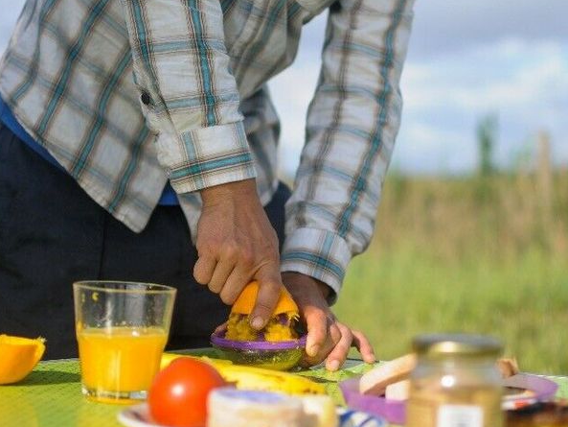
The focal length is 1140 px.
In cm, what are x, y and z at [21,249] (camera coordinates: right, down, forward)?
(-55, 7, 241)

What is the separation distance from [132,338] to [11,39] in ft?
3.60

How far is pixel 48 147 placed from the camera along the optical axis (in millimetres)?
2356

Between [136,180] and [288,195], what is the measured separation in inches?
21.3

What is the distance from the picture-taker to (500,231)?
695cm

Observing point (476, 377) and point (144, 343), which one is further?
point (144, 343)

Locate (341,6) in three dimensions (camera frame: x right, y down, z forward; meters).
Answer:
(0.13, -0.48, 2.61)

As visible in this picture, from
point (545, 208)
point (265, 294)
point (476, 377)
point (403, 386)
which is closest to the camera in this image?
point (476, 377)

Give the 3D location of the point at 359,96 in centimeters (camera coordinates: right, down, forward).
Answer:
(17, -26, 254)

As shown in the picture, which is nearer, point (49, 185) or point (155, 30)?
point (155, 30)

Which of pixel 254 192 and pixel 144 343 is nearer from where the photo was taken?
pixel 144 343

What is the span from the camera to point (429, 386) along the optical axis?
3.57 feet

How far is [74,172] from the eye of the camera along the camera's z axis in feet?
7.72

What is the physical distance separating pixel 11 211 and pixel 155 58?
0.61m

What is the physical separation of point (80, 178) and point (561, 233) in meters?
4.81

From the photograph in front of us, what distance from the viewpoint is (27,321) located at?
7.95 ft

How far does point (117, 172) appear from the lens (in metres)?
2.37

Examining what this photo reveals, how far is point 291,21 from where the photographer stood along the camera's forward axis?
8.26 ft

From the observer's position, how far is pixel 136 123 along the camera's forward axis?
7.90 ft

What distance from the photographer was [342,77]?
2.57 m

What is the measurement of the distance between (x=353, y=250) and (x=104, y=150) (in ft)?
1.84

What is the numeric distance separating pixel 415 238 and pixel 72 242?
4793mm

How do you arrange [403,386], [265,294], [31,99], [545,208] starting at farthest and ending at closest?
[545,208]
[31,99]
[265,294]
[403,386]
